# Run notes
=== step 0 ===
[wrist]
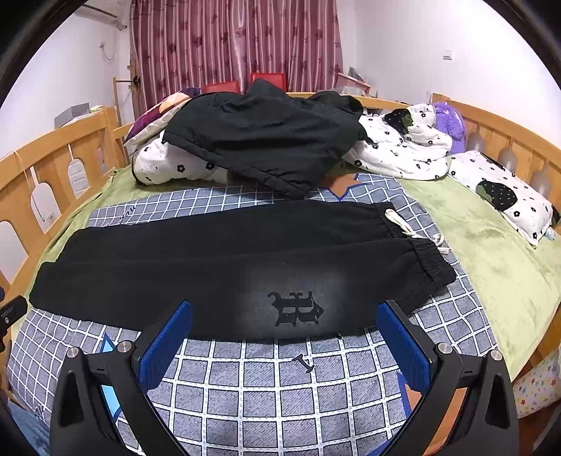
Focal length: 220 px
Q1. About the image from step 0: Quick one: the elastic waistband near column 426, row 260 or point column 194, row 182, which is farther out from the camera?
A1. point column 194, row 182

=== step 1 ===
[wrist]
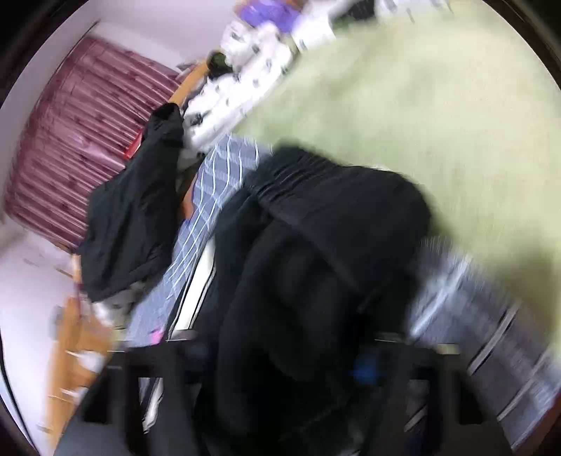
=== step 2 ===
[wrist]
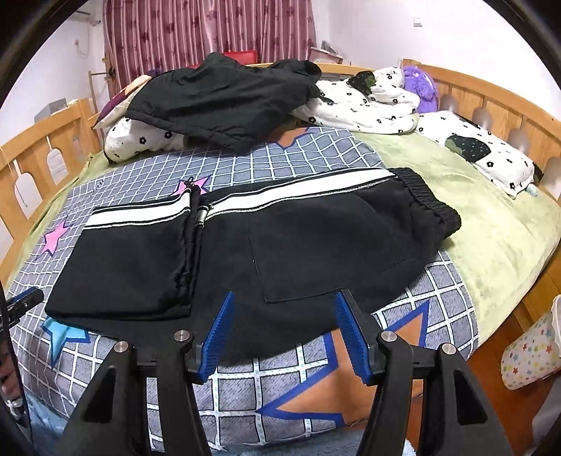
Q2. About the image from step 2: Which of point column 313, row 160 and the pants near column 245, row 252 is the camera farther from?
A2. point column 313, row 160

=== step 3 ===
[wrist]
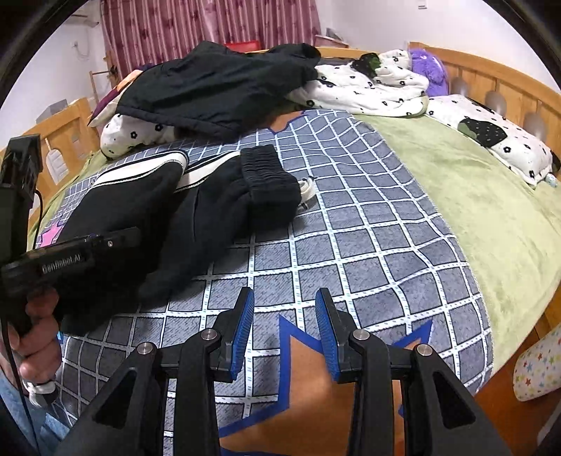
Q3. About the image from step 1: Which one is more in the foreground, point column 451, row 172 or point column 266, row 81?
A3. point column 451, row 172

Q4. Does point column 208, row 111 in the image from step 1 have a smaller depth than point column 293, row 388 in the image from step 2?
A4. no

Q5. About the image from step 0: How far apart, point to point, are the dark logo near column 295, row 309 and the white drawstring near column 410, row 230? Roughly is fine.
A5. 27 cm

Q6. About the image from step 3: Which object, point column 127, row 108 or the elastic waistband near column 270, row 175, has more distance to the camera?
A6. point column 127, row 108

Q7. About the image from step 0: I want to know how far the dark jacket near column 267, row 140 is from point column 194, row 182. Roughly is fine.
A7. 31 cm

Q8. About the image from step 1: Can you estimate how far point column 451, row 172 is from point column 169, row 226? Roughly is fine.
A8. 51 cm

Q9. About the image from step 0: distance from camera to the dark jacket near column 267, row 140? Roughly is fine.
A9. 51 cm

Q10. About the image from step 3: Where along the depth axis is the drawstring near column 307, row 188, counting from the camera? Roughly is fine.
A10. 24 cm

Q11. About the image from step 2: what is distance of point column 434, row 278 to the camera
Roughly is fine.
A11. 22 cm

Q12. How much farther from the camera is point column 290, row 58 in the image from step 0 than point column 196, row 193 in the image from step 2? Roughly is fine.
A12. 143 cm

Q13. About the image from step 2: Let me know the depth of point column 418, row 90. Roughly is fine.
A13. 82 cm

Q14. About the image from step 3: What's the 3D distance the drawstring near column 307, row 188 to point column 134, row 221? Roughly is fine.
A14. 19 cm

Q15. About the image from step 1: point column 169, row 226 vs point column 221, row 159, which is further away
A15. point column 169, row 226

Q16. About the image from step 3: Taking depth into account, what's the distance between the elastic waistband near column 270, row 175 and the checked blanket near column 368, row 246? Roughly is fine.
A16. 13 cm

